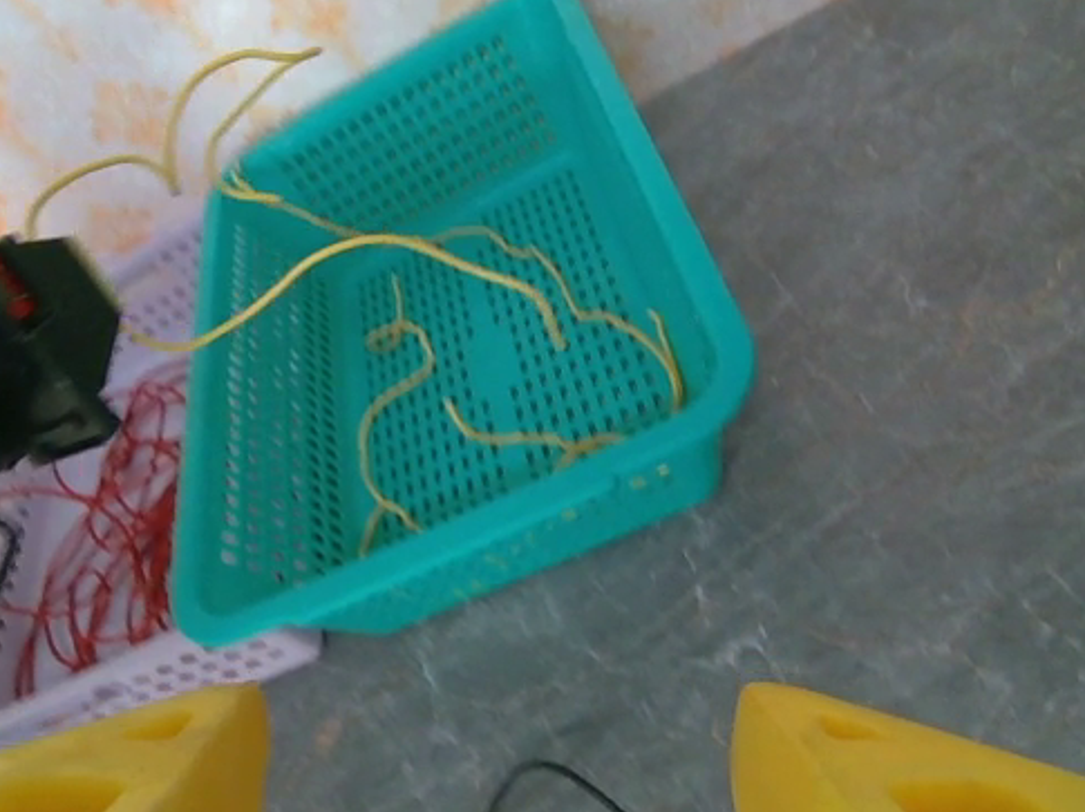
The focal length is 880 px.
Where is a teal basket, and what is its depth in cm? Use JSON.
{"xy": [502, 126], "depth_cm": 56.5}
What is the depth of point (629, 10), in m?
0.545
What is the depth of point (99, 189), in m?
0.594
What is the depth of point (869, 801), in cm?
6.6
